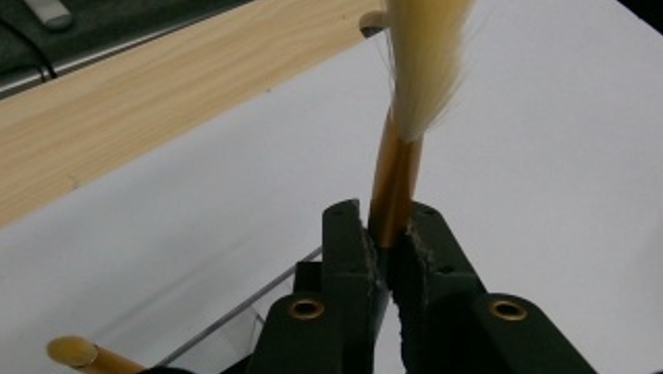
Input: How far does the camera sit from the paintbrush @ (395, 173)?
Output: 89 mm
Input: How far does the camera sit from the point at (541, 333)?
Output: 65 mm
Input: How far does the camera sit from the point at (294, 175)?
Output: 288 mm
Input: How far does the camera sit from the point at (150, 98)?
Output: 322 mm
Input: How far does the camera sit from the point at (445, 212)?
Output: 297 mm
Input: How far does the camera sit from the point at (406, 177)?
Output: 90 mm
